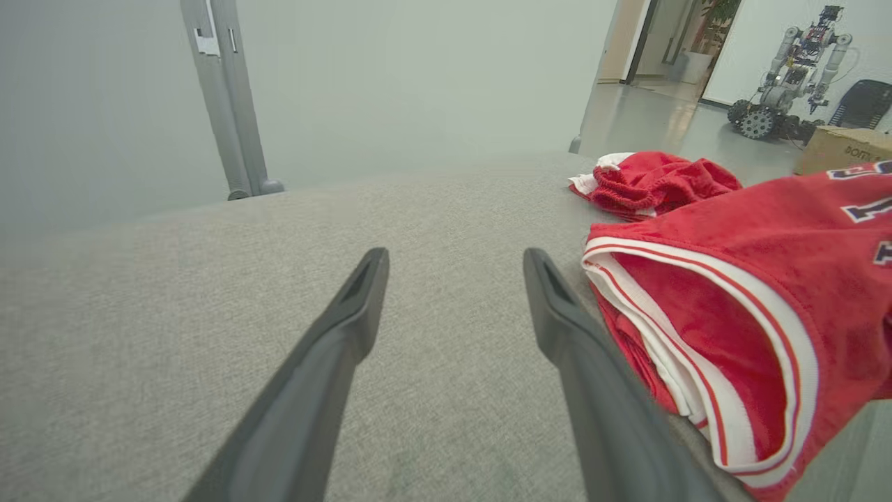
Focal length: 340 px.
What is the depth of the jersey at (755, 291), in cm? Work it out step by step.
Real size ≈ 16.7 cm
Opposite edges: (731, 192), (801, 473)
Apparent size = √((801 - 731)² + (473 - 192)²) = 290 px
Distance from the camera = focal length × real size / apparent size = 340 × 16.7 / 290 = 19.6 cm
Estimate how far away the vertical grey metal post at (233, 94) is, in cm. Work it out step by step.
Real size ≈ 7.4 cm
Opposite edges: (205, 102), (250, 90)
Apparent size = √((250 - 205)² + (102 - 90)²) = 47 px
Distance from the camera = focal length × real size / apparent size = 340 × 7.4 / 47 = 53.5 cm
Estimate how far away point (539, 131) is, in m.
1.053
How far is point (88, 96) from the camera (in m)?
0.453
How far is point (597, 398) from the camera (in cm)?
6.5
